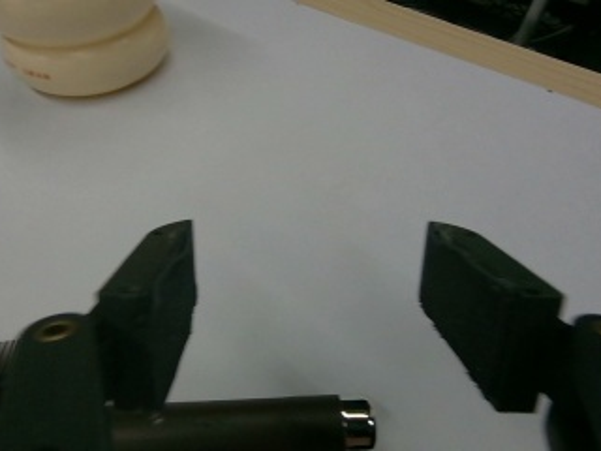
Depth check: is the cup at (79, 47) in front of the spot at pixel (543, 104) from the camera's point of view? yes
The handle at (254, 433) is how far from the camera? 11.5 cm
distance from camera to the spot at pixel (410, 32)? 35.3 cm
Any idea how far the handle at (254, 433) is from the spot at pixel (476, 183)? 16.3 cm
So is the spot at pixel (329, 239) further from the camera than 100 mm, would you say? yes
